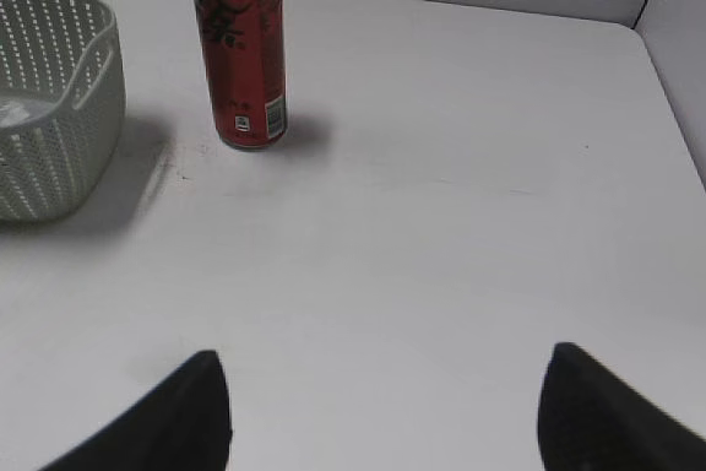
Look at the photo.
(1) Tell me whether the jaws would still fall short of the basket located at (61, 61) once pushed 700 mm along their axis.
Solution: no
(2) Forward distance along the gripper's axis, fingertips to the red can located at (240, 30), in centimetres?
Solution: 31.6
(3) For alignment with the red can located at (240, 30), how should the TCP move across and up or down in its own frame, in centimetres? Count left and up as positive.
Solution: (8.8, 5.4)
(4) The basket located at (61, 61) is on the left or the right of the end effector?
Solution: left
